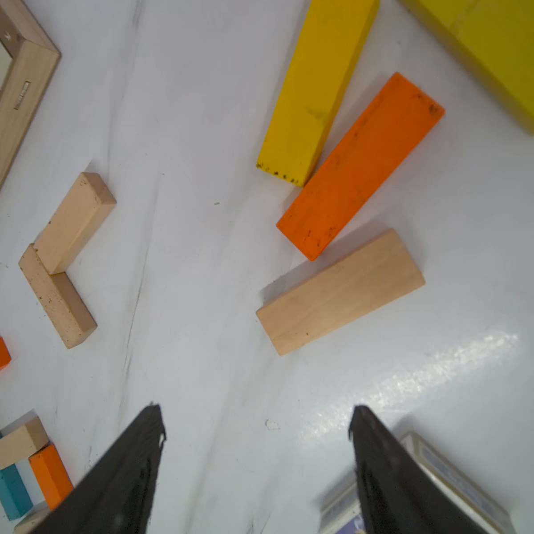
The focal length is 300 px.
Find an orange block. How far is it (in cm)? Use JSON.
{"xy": [401, 115], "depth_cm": 13.8}
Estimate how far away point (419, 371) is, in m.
0.17
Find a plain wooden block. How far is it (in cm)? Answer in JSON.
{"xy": [377, 273], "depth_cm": 15.3}
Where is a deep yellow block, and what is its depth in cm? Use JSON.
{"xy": [339, 21], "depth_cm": 14.1}
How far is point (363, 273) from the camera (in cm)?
15.5
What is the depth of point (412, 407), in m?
0.17
